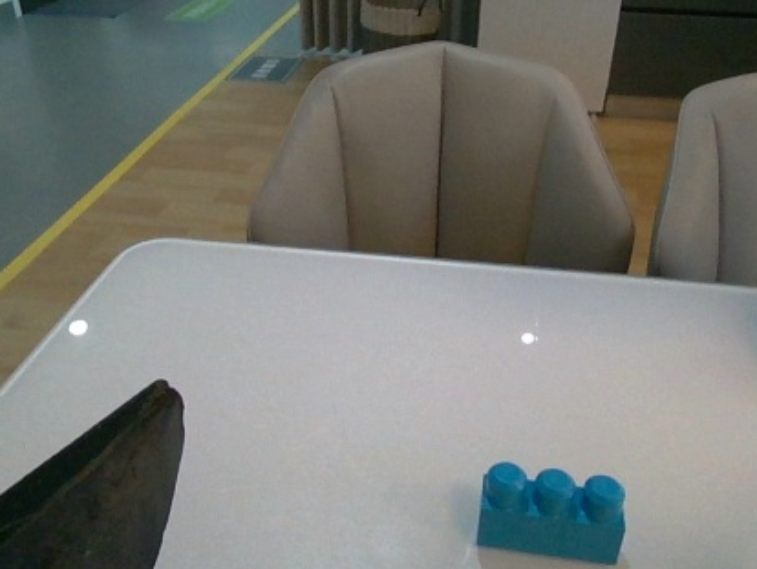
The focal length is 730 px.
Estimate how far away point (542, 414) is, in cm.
63.4
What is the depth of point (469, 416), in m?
0.629
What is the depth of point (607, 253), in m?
0.883
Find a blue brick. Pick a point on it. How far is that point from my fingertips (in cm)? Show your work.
Where the fingertips would meet: pixel (474, 413), depth ≈ 10.2 cm
Blue brick: pixel (547, 515), depth ≈ 47.4 cm
Ahead = object depth - fingertip depth = 47.4 - 10.2 = 37.2 cm
Right of the fingertips ≈ 8.0 cm
Down from the fingertips ≈ 14.5 cm
Straight-line distance = √(ahead² + right² + down²) = √(37.2² + 8.0² + 14.5²) = 40.7 cm
